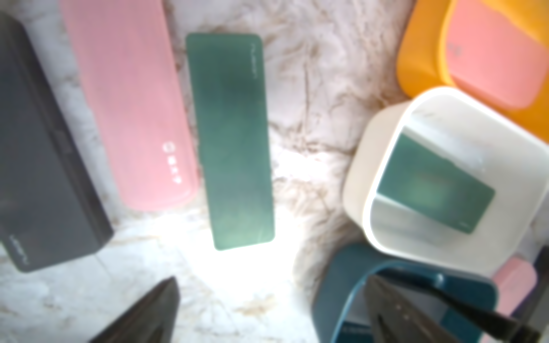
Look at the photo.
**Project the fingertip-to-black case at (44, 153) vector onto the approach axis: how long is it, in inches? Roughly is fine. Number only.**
3

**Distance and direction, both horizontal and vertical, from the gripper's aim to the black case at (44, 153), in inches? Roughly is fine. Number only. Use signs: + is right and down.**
[-7, -1]

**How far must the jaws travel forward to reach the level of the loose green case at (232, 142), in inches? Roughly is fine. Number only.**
5

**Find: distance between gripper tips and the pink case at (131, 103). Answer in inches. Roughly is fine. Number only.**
7

